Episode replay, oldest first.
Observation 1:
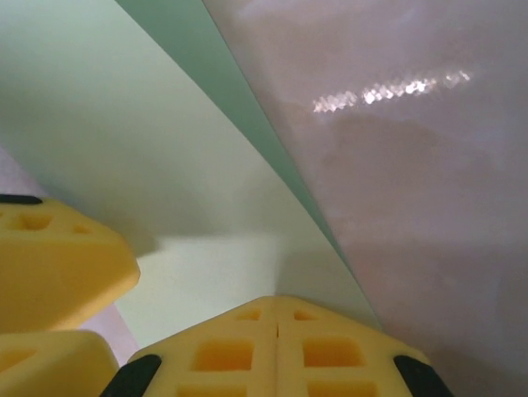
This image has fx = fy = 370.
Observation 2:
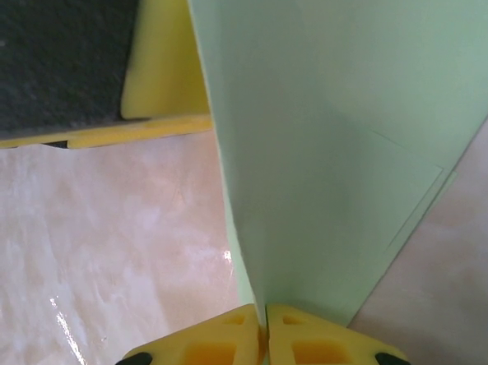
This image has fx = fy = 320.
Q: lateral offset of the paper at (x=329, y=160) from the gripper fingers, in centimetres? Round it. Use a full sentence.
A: The lateral offset of the paper at (x=329, y=160) from the gripper fingertips is 2 centimetres to the right.
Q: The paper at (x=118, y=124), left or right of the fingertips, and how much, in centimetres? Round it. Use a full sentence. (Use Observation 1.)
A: In the left-right direction, the paper at (x=118, y=124) is displaced from the claw by 4 centimetres to the left.
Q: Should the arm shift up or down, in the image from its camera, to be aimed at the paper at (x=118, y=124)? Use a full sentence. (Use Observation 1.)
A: For pointing at the paper at (x=118, y=124), the required shift in the wrist image is up.
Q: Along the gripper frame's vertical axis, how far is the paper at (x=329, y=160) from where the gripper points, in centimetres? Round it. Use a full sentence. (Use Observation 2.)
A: In the tool frame, the up-or-down offset from the tool line to the paper at (x=329, y=160) is 4 centimetres up.
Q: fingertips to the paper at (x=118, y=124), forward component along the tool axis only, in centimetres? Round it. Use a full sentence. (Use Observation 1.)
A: Counting only the direction the gripper points, the paper at (x=118, y=124) is ahead of the jaw tips by 3 centimetres.
